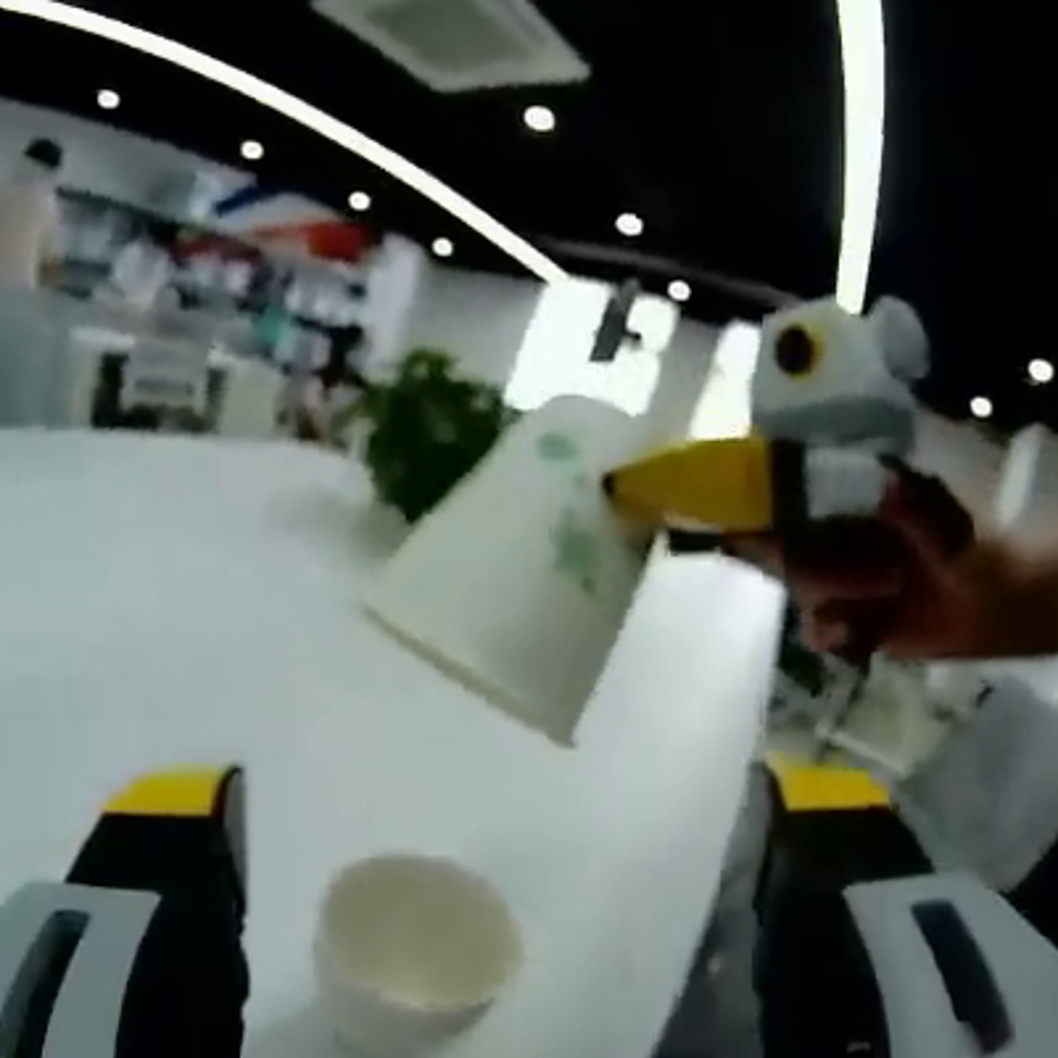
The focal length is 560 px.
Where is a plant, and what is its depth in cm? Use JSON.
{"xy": [434, 415], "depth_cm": 76.1}
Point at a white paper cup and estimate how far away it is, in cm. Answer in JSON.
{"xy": [415, 948], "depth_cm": 15.7}
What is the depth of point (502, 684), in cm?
12.1
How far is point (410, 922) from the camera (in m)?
0.168
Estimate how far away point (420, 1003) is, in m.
0.133
